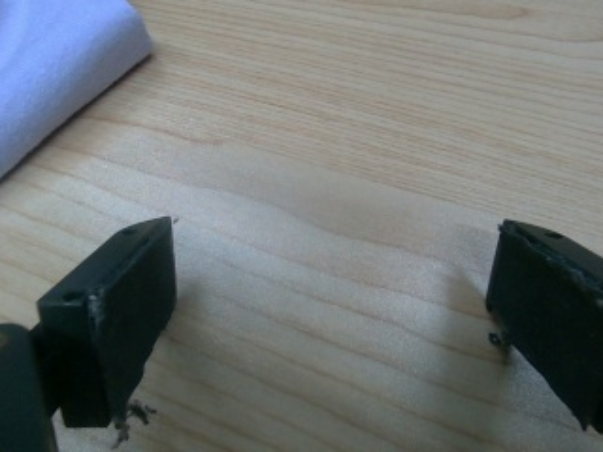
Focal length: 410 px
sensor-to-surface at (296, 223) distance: 4.4 inches
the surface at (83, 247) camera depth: 4.2 inches
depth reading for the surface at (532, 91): 5.4 inches
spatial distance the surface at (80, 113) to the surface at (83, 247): 1.9 inches
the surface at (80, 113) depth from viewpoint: 5.1 inches
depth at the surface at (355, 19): 6.1 inches
